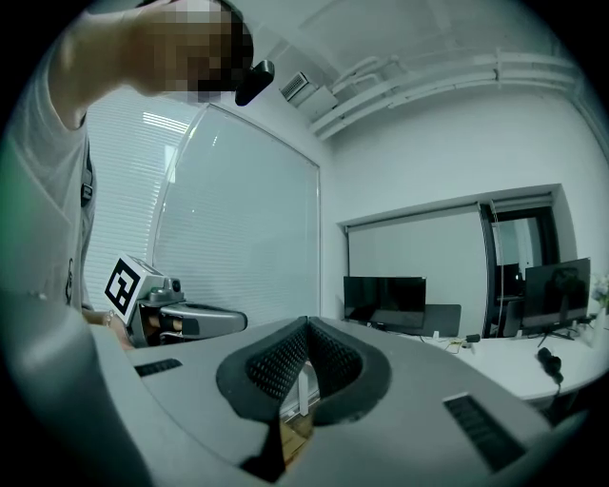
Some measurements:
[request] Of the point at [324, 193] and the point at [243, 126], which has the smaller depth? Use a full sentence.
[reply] Of the point at [324, 193] and the point at [243, 126], the one in front from the camera's view is the point at [243, 126].
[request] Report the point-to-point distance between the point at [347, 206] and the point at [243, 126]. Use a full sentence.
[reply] Measured point to point, the point at [347, 206] and the point at [243, 126] are 127 centimeters apart.
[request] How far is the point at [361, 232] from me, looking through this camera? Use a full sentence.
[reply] The camera sees the point at [361, 232] at a depth of 156 centimeters.
